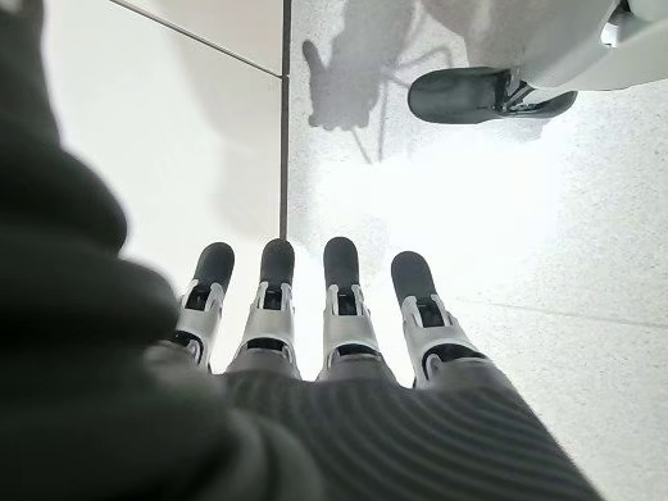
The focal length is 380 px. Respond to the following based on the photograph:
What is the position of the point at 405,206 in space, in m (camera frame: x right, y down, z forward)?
(0.094, -0.059, 0.532)

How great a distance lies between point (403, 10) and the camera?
47.7cm

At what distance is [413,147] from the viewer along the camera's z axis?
0.51 m

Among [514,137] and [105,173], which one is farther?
[514,137]

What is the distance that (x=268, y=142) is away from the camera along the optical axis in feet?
1.38

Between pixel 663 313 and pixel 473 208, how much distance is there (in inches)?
10.22

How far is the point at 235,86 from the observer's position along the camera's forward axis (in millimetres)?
336

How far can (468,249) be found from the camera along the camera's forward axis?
1.744ft

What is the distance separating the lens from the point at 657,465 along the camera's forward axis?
22.08 inches

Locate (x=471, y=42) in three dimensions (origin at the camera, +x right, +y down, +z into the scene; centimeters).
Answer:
(15.7, -24.2, 47.5)

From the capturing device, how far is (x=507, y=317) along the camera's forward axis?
21.43 inches

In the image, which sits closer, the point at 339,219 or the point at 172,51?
the point at 172,51

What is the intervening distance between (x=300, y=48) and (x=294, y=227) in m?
0.24

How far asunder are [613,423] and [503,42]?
0.51 m

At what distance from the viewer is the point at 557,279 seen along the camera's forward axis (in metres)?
0.53

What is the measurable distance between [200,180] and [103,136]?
0.10 m

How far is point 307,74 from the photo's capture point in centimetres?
51.0

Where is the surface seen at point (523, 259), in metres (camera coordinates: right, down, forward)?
(0.239, 0.012, 0.527)

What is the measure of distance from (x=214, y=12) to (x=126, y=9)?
104 millimetres

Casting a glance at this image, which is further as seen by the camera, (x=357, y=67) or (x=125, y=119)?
(x=357, y=67)

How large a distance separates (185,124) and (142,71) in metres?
0.05
